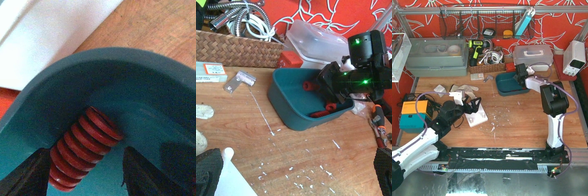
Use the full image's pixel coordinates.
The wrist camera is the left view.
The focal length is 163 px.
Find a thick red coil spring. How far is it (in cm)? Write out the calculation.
Position in the image: (83, 147)
Edge pixels: (63, 135), (95, 166)
Span in pixels = √((95 - 63)² + (166 - 135)²) = 45 px
Real span ≈ 2.9 cm
Depth = focal length · real span / span in pixels = 163 · 2.9 / 45 = 10.5 cm
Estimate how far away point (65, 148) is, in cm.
10.4
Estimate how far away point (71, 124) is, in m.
0.109
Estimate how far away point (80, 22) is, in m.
0.118
